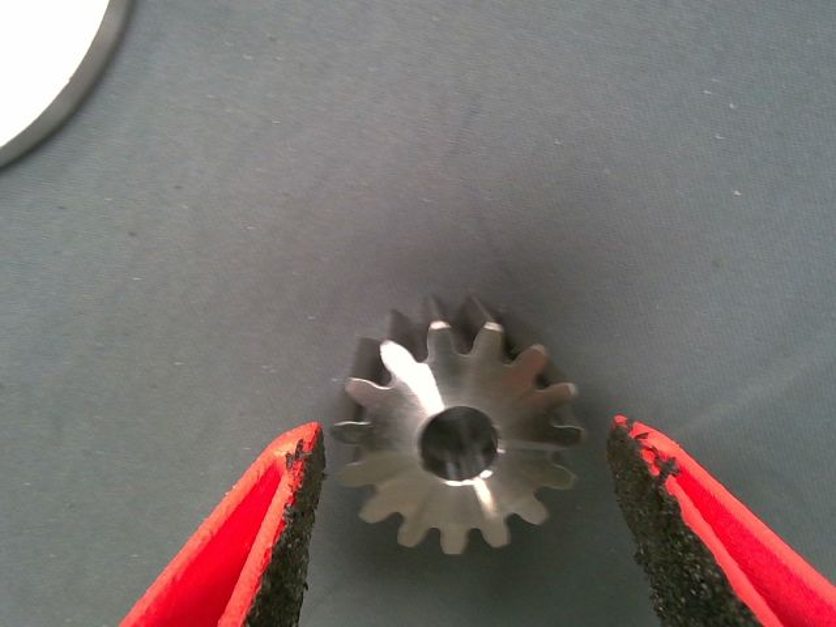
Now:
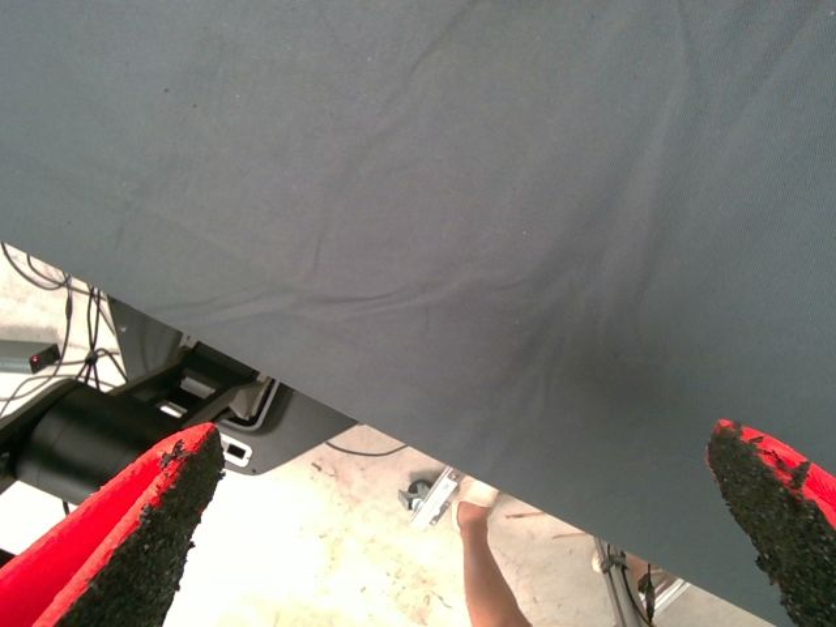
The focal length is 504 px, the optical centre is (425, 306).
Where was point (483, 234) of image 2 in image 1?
out of view
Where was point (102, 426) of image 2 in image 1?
out of view
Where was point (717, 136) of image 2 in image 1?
out of view
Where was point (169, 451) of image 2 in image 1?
on the gripper
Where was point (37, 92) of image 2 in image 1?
out of view
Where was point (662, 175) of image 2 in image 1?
out of view
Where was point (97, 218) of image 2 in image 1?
out of view
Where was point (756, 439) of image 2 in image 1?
on the gripper
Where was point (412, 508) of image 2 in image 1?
out of view
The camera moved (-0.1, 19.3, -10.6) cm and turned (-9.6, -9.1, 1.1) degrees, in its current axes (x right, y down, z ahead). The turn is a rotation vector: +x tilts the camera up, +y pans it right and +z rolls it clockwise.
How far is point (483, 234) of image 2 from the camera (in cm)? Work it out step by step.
Same point in image 1: out of view, so can't triangulate
Depth ≈ 30.8 cm
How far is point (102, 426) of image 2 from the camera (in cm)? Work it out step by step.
Same point in image 1: out of view, so can't triangulate
Depth ≈ 57.5 cm
